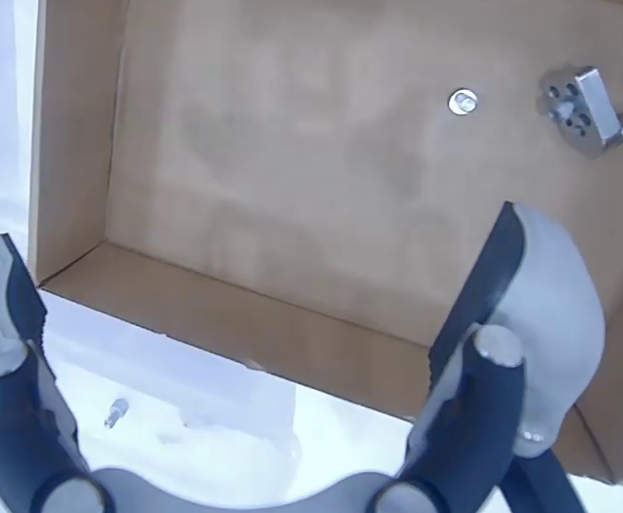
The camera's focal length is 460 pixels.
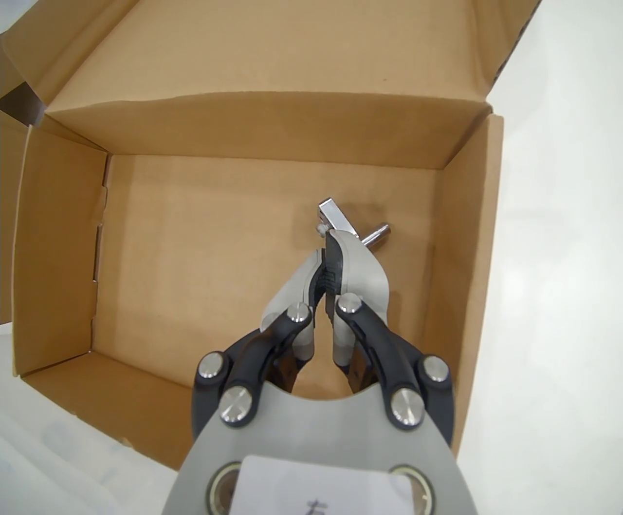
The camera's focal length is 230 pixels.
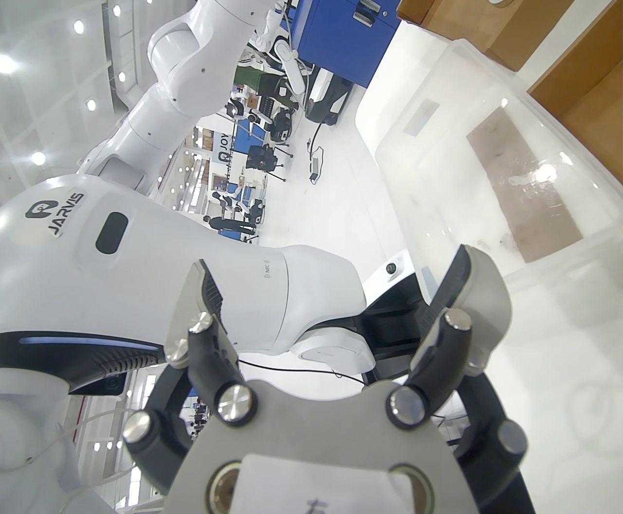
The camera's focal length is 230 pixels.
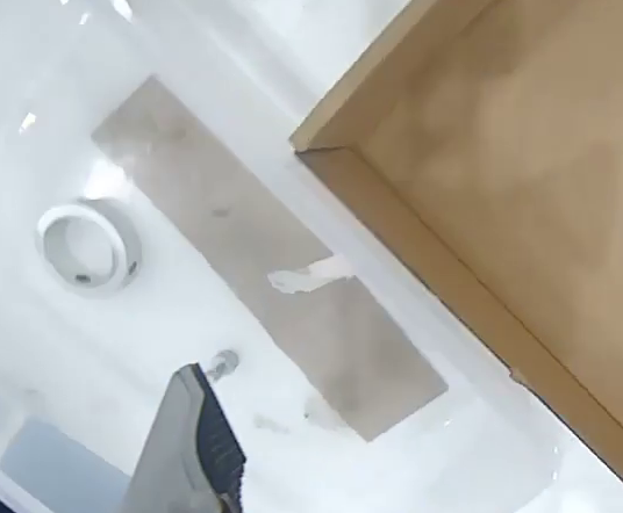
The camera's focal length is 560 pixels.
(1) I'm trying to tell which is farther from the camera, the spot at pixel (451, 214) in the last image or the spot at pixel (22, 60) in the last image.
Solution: the spot at pixel (22, 60) in the last image
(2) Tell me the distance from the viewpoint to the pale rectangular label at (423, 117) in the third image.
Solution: 37.6 cm
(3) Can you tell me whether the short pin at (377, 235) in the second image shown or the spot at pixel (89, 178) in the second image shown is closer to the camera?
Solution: the short pin at (377, 235) in the second image shown
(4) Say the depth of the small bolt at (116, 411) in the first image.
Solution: 35.0 cm
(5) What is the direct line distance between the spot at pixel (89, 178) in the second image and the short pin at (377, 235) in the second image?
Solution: 26.4 cm
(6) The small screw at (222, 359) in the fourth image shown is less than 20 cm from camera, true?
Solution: no
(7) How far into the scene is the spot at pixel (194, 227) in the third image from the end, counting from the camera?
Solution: 19.8 cm
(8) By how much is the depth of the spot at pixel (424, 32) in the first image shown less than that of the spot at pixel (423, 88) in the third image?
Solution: 11.2 cm
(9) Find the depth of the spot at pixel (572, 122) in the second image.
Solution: 14.9 cm
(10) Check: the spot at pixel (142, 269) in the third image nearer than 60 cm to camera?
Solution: yes
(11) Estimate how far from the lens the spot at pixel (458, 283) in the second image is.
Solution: 11.6 cm
